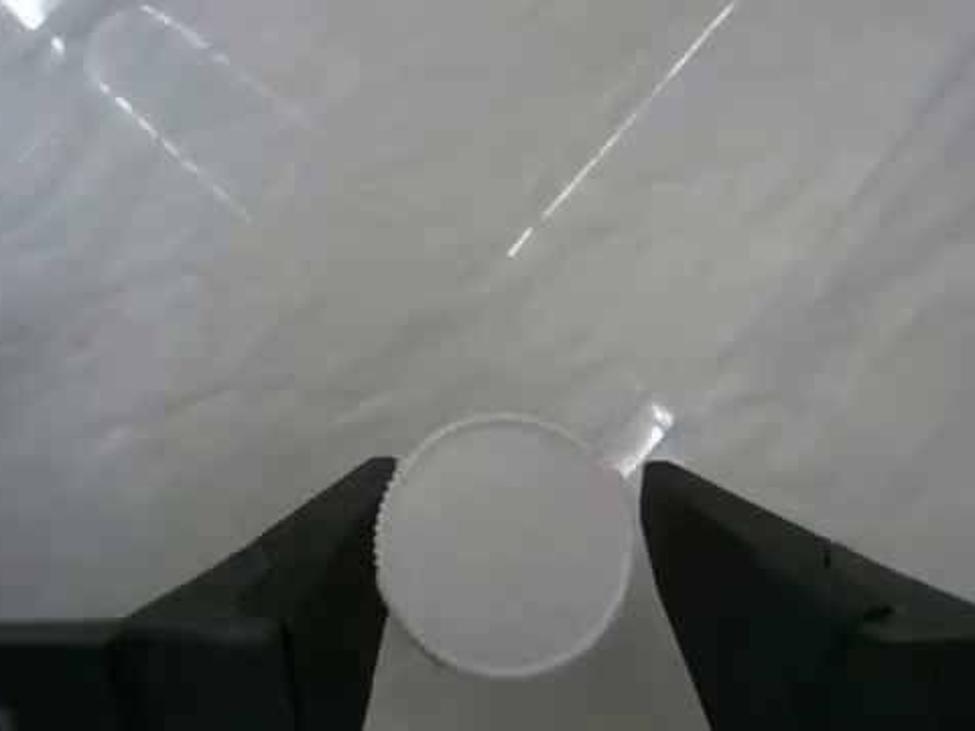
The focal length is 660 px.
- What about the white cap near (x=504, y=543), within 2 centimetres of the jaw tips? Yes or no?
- No
